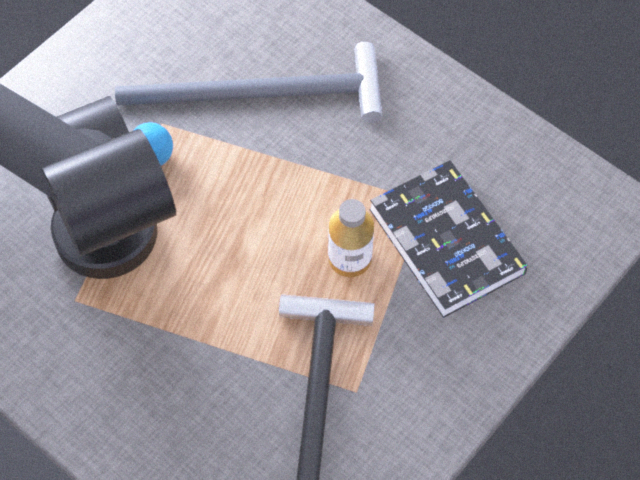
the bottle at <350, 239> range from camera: 1.44 meters
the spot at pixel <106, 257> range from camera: 1.49 meters
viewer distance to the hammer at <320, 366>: 1.43 meters
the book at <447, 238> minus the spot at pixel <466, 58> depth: -1.21 meters
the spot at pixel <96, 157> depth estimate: 1.22 meters
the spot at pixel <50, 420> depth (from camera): 1.43 meters
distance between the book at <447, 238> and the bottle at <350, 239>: 0.14 meters
